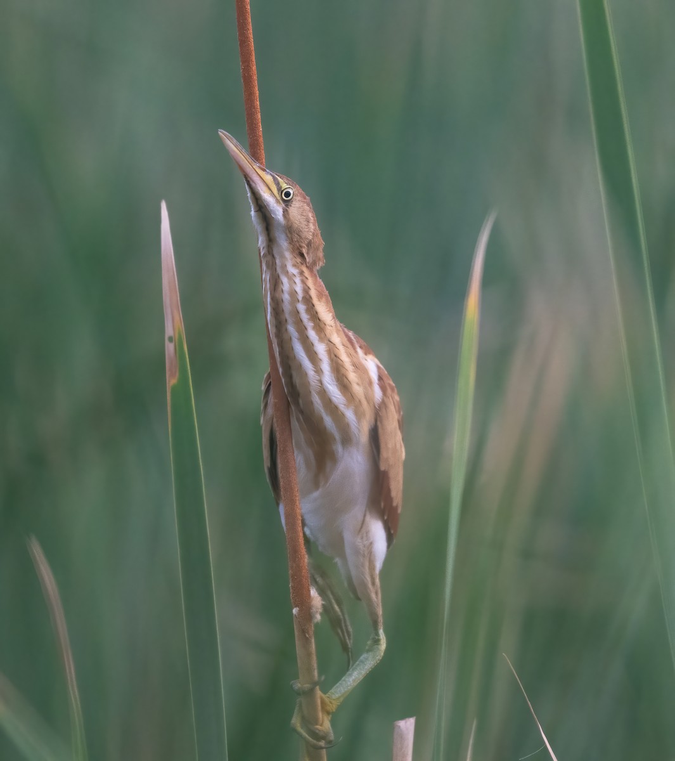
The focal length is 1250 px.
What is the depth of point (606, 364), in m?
0.666
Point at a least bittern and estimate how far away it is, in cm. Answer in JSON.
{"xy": [324, 409], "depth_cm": 53.3}
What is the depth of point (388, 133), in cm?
62.4
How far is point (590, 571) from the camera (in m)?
0.656
